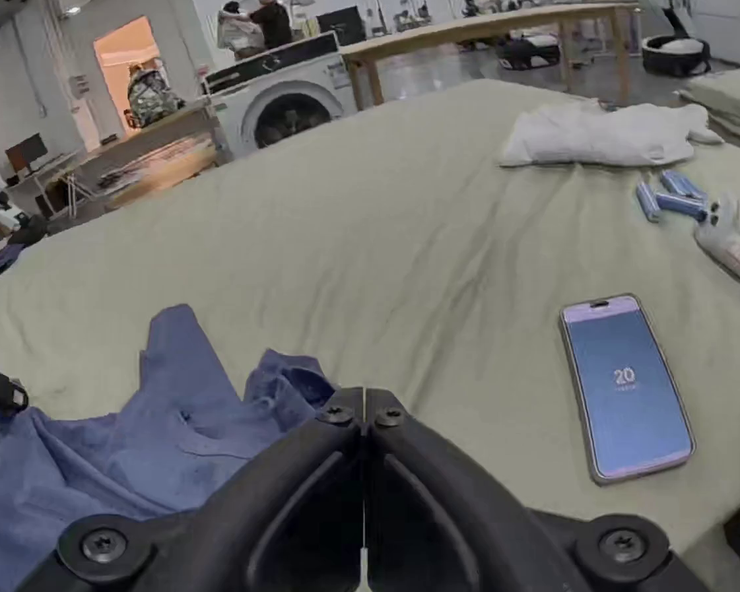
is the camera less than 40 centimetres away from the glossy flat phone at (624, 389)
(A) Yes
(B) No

A

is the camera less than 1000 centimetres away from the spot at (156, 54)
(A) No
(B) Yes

B

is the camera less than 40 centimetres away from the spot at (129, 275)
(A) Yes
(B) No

B

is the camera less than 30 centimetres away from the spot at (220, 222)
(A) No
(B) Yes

A

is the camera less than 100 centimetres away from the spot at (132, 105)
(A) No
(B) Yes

A

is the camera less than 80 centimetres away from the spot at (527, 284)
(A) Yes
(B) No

A

